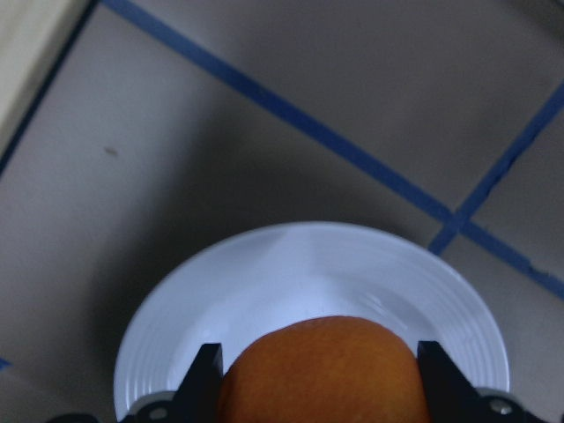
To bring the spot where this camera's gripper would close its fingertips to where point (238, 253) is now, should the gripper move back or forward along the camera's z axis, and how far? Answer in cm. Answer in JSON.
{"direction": "forward", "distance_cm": 7.5}

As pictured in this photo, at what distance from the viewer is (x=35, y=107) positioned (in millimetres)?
228

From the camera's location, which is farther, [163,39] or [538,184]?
[538,184]

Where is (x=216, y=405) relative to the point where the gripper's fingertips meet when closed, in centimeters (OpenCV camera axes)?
(-3.5, 0.5, -2.7)

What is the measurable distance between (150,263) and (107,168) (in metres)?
0.06

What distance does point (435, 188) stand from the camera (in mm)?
244

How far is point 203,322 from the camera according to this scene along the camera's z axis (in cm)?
25.0

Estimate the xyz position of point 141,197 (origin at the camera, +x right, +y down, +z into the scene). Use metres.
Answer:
(-0.085, -0.009, 0.242)

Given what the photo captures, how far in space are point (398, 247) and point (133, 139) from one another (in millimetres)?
162

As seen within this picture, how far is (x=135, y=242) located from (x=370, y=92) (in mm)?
165

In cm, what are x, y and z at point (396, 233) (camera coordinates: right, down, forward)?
(6.8, 1.3, 24.9)

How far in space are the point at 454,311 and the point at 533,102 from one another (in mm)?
129

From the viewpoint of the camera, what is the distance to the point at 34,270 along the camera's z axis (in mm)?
249

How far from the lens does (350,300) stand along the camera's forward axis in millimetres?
253

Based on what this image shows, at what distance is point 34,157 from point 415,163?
0.22 m

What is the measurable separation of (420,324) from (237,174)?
0.14 meters

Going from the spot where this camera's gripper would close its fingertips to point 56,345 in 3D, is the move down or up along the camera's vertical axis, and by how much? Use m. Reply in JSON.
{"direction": "down", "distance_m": 0.027}

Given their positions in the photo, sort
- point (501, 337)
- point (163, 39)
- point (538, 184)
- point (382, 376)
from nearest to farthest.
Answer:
point (382, 376) → point (163, 39) → point (538, 184) → point (501, 337)

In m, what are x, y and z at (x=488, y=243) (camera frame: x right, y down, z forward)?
(0.126, 0.019, 0.252)

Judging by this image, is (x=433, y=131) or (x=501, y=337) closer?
(x=433, y=131)

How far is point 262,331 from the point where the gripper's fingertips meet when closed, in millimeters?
104

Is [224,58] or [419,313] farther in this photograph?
[419,313]

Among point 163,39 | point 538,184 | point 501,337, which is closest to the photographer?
point 163,39

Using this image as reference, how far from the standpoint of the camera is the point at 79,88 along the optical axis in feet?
0.75

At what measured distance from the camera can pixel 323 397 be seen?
0.374 ft

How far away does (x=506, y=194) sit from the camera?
0.807ft

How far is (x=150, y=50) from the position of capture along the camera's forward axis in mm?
225
